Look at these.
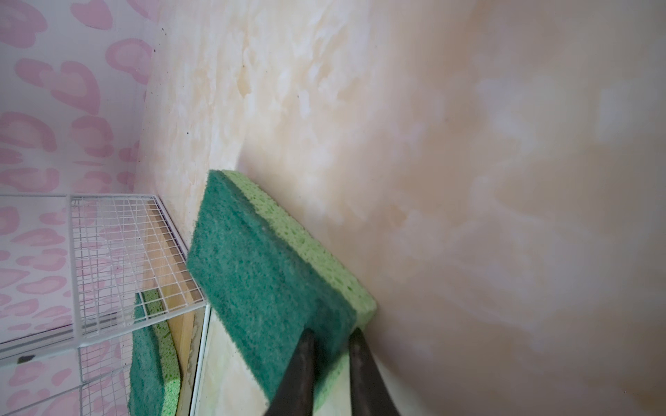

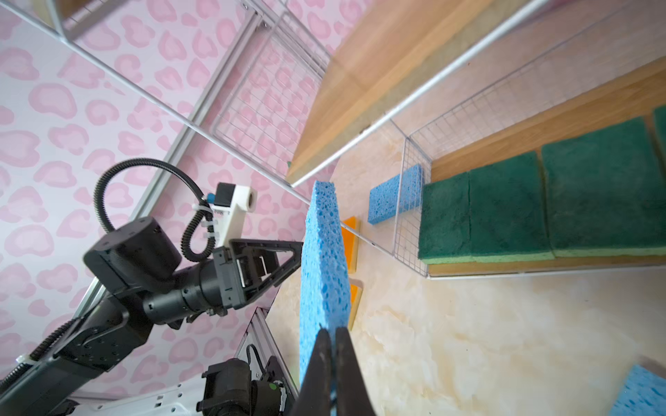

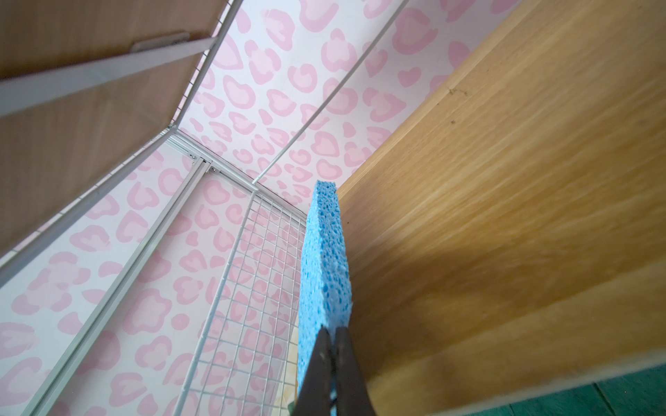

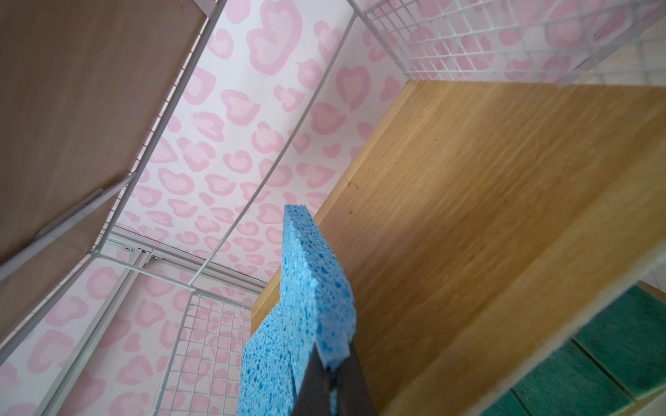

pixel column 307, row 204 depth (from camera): 57 centimeters.
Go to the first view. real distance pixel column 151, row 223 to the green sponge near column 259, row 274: 26 centimeters.
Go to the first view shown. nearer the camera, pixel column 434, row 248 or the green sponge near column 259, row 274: Pixel column 434, row 248.
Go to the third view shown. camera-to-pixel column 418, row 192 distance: 16 centimeters.
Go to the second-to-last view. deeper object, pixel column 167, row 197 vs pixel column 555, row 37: Pixel column 167, row 197.
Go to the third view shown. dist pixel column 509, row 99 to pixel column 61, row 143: 22 centimeters.
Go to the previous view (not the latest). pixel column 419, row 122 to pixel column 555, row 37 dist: 9 centimeters.
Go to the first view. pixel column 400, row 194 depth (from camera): 9 centimeters.
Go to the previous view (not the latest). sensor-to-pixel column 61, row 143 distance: 9 centimeters.
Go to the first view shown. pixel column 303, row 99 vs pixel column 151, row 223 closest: Pixel column 303, row 99.
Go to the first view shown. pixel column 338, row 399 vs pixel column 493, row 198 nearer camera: Pixel column 493, row 198.
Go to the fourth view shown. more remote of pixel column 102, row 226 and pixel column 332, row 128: Pixel column 332, row 128.
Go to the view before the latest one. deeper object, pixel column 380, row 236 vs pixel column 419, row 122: Pixel column 419, row 122.
